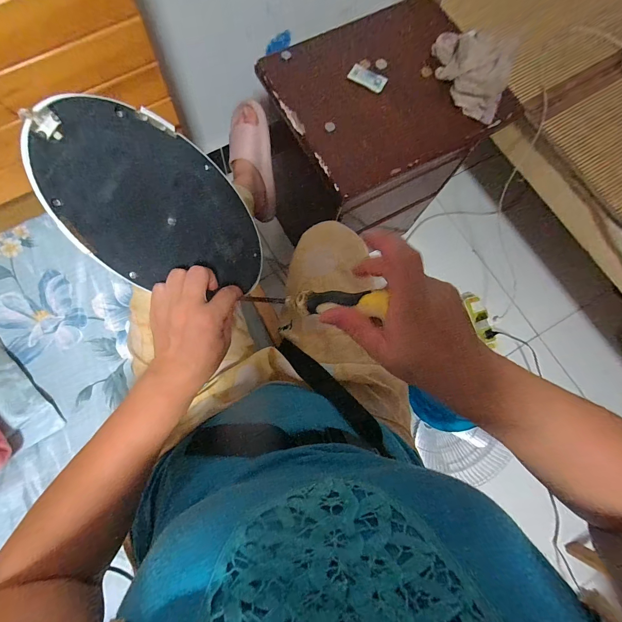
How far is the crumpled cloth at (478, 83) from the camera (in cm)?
55.7
